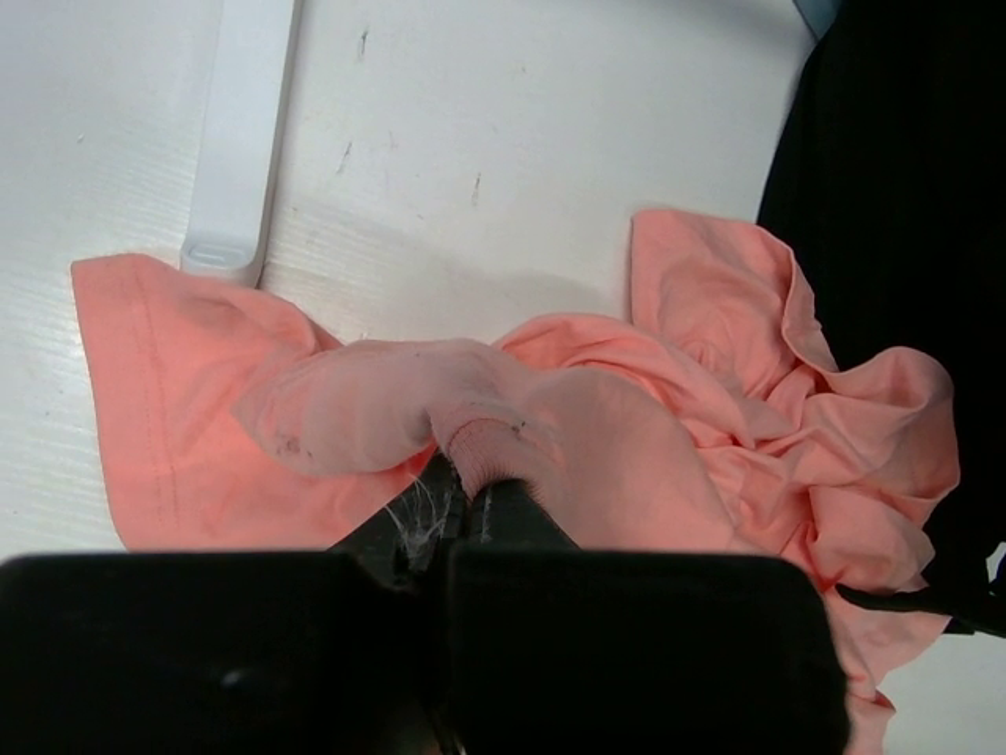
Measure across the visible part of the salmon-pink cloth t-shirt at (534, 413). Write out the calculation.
Real size: about 41.6 cm
Edge pixels: (73, 282), (922, 523)
Size in pixels = sqrt((922 - 73)^2 + (523 - 282)^2) = 883 px
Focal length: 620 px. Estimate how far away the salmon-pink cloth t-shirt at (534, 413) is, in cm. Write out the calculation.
Depth = focal length * real size / size in pixels = 620 * 41.6 / 883 = 29.2 cm
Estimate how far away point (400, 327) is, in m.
0.30
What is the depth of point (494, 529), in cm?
8.8
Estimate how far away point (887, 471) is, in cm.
31.7
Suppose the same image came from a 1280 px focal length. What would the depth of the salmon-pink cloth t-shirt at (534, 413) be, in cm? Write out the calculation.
Depth = focal length * real size / size in pixels = 1280 * 41.6 / 883 = 60.3 cm
